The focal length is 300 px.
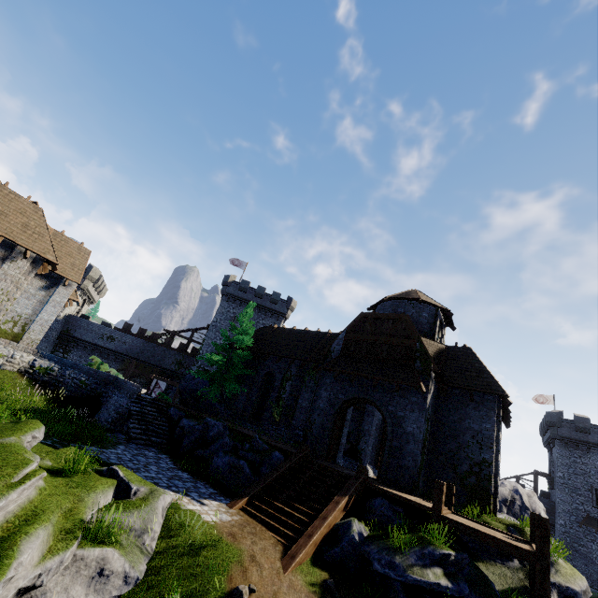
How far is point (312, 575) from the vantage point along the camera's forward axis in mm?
8609

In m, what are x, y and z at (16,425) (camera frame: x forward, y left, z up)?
(8.30, 7.85, -3.52)

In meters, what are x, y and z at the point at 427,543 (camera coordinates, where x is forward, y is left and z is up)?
(9.44, -4.06, -7.71)

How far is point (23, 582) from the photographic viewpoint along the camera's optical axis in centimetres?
520

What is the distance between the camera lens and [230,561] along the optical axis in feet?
26.0

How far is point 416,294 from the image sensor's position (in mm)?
22609

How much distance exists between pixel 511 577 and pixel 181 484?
12857 millimetres

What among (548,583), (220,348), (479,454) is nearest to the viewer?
(548,583)

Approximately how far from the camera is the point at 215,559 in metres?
7.85

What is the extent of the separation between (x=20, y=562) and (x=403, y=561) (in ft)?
30.7

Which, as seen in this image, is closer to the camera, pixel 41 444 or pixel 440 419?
pixel 41 444

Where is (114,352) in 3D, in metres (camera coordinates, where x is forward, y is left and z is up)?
(40.62, 25.07, -7.30)

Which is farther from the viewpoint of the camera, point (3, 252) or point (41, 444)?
point (3, 252)

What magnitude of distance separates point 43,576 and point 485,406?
60.3 feet

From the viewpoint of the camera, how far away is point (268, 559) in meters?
8.49

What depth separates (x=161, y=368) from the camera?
41844mm

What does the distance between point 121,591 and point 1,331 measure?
70.1 feet

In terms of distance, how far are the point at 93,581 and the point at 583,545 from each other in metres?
49.0

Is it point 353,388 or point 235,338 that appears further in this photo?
point 235,338

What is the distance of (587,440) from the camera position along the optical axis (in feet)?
118

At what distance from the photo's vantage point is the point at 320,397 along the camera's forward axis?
59.4 ft

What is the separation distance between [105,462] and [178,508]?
3918mm

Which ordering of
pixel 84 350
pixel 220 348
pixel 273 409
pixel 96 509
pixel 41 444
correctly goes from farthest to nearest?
pixel 84 350
pixel 220 348
pixel 273 409
pixel 41 444
pixel 96 509
